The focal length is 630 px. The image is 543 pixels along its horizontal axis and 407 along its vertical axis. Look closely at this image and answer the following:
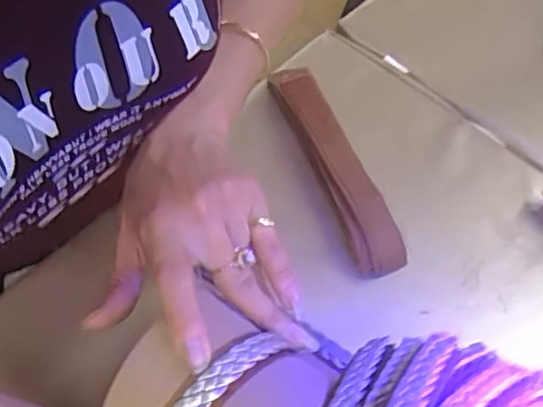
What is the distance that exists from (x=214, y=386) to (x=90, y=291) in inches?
6.10

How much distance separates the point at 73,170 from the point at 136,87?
0.189 ft

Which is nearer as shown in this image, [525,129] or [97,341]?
[97,341]

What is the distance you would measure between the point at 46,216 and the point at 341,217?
20.0 cm

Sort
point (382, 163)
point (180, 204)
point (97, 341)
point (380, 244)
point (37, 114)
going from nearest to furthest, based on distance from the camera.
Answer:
point (37, 114)
point (180, 204)
point (97, 341)
point (380, 244)
point (382, 163)

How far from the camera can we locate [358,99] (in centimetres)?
51.5

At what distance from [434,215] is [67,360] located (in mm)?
269

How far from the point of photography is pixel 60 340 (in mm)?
380

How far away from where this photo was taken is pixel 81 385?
0.367m

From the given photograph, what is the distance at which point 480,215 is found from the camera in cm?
46.6

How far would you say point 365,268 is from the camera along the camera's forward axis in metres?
0.423

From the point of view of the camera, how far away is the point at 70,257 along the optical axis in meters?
0.407

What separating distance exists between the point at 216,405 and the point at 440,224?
249 millimetres

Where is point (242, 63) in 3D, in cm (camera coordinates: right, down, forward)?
(-1.8, -8.4, 39.4)

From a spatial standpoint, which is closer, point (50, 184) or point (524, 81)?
point (50, 184)

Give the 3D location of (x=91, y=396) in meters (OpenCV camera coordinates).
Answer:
(-0.109, 0.117, 0.365)

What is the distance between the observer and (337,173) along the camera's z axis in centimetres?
44.1

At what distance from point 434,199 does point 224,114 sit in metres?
0.177

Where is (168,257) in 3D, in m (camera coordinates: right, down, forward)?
(-0.048, 0.025, 0.290)

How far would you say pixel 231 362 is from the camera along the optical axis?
27.2 centimetres

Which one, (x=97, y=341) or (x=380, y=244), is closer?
(x=97, y=341)

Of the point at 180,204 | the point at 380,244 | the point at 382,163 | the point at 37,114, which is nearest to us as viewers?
the point at 37,114

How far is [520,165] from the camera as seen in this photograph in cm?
49.2
